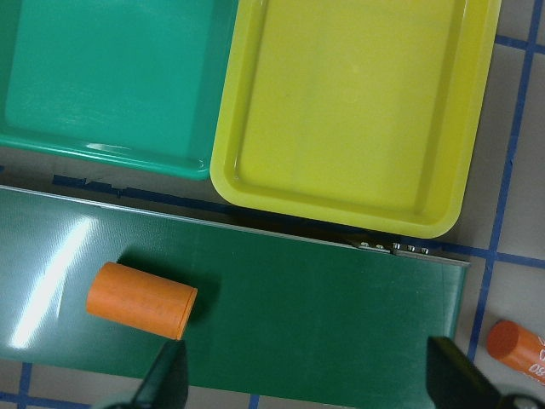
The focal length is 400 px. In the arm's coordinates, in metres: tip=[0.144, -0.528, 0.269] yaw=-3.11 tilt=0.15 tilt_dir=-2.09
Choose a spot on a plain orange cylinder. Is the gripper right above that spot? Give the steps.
Plain orange cylinder: at (128, 296)
Going straight down, the gripper lands at: (271, 271)
Gap right in the image ≈ -0.121 m
Gap up in the image ≈ -0.013 m
Image right, in the arm's axes = (cos(yaw), sin(yaw)) = (cos(-3.11), sin(-3.11)) = (-1.000, -0.032)
Image up, in the arm's axes = (-sin(yaw), cos(yaw)) = (0.032, -1.000)
Move = gap right × image right + gap up × image up = -0.121 × (-1.000, -0.032) + (-0.013) × (0.032, -1.000) = (0.121, 0.017) m
Target = tip + move = (0.144, -0.528) + (0.121, 0.017) = (0.265, -0.511) m
Length of the move = √(0.121² + 0.017²) = 0.122 m
Lined up (within 0.02 m)? 0.122 ≥ 0.02, so no
